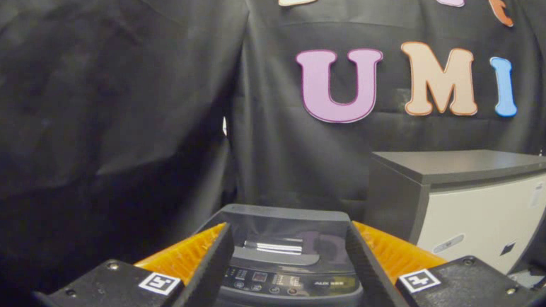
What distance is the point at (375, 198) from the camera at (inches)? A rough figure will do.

About 18 inches.

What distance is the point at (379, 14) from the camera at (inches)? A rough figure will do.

About 26 inches.

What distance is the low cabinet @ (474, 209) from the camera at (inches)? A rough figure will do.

About 9 inches.

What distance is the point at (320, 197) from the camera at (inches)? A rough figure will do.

About 34 inches.

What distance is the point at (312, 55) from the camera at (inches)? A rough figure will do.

About 30 inches.

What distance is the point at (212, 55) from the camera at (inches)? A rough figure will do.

About 24 inches.

